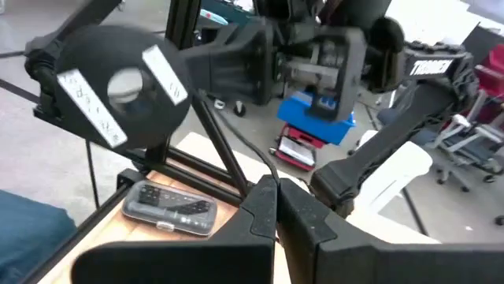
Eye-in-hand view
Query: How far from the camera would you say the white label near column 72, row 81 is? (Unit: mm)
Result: About 119 millimetres
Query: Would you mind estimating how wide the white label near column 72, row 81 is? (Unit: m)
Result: About 0.010 metres
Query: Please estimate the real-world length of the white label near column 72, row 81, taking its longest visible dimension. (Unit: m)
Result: About 0.043 metres
